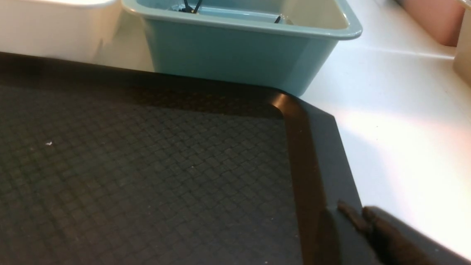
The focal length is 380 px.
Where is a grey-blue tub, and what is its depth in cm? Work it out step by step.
Position in the image: (239, 50)
Edges: (146, 38), (355, 38)
Span in pixels = 355 - 146 = 209 px
Real span ~ 19.6 cm
Distance from the camera = focal length * real span / span in pixels = 380 * 19.6 / 209 = 35.6 cm
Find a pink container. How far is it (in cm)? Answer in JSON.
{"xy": [430, 8], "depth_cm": 58.6}
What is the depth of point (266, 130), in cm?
36.7
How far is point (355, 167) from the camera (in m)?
0.341
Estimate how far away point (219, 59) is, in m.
0.382
